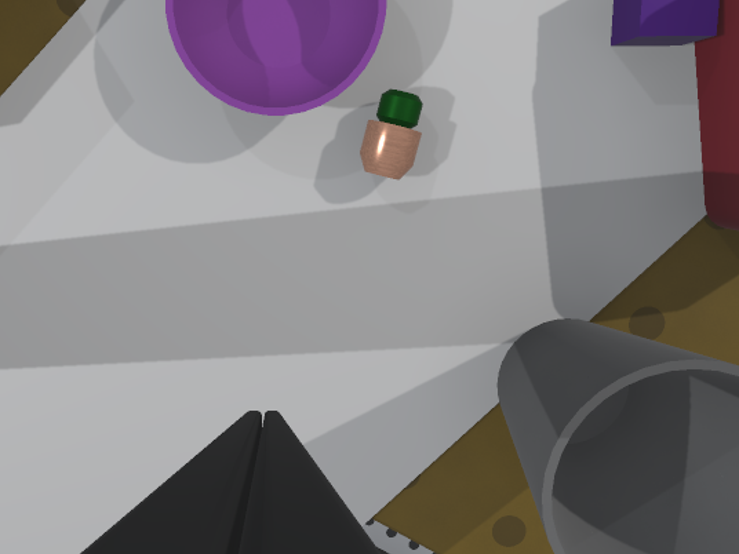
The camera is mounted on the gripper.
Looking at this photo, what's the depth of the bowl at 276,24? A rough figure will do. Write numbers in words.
Thirty-two centimetres
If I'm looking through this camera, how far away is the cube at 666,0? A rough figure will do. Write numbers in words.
Thirty centimetres
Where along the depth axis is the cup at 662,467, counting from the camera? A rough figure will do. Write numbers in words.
Thirty-two centimetres
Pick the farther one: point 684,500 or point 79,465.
Point 79,465
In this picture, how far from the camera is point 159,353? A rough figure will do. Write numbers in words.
Thirty-four centimetres
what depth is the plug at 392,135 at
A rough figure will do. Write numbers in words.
Thirty-one centimetres
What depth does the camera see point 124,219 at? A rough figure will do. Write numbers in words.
Thirty-three centimetres
